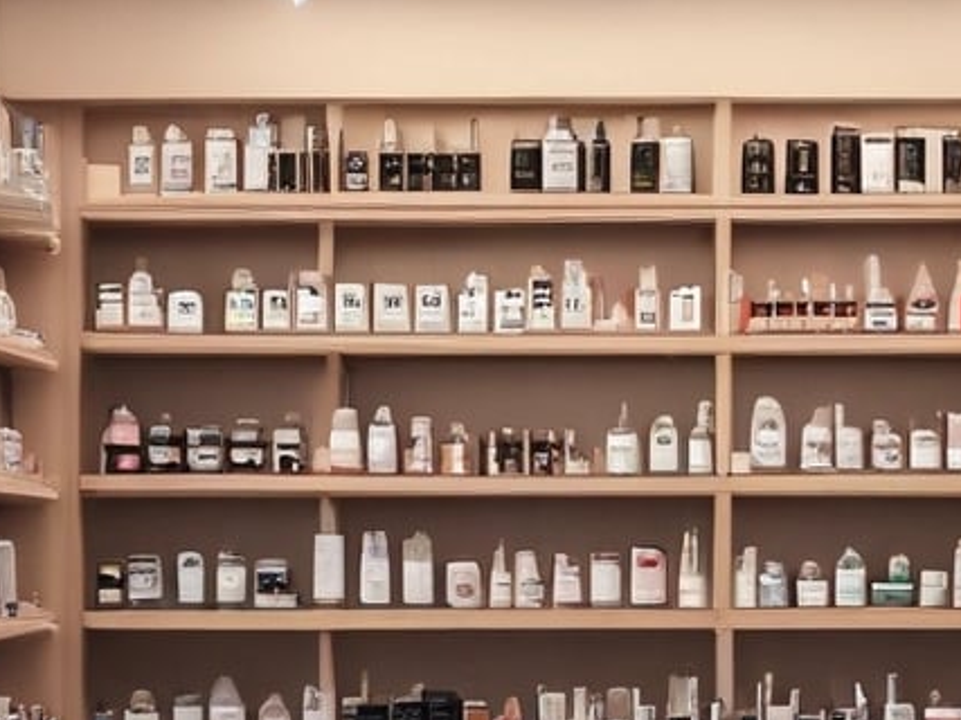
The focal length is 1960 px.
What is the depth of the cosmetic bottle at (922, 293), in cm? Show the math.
Opposite edges: (920, 262), (924, 332)
True size ≈ 28.3 cm
Apparent size = sqrt((924 - 920)^2 + (332 - 262)^2) = 70 px
Distance = focal length * true size / apparent size = 1960 * 28.3 / 70 = 792.4 cm
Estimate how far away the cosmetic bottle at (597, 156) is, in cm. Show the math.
Opposite edges: (598, 119), (598, 193)
True size ≈ 29.8 cm
Apparent size = 193 - 119 = 74 px
Distance = focal length * true size / apparent size = 1960 * 29.8 / 74 = 789.3 cm
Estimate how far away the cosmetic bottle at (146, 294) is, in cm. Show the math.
Opposite edges: (142, 257), (147, 329)
True size ≈ 29.0 cm
Apparent size = sqrt((147 - 142)^2 + (329 - 257)^2) = 72 px
Distance = focal length * true size / apparent size = 1960 * 29.0 / 72 = 789.4 cm
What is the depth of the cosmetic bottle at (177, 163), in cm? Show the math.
Opposite edges: (177, 124), (177, 194)
True size ≈ 28.0 cm
Apparent size = 194 - 124 = 70 px
Distance = focal length * true size / apparent size = 1960 * 28.0 / 70 = 784.0 cm
